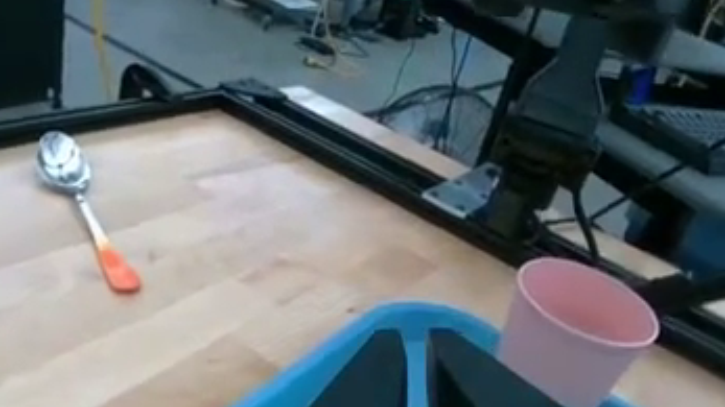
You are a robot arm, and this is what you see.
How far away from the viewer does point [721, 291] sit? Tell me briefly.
Maybe 54.4 cm.
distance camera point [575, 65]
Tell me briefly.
The camera is 58.7 cm from point [575, 65].
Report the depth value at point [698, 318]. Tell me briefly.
Maybe 59.9 cm.
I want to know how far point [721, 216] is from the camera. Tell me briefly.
Roughly 76.5 cm.
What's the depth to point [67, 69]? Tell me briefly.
294.0 cm, roughly.
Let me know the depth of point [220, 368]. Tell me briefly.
I'd say 41.8 cm.
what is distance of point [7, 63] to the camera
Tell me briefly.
Point [7, 63] sits about 241.6 cm away.
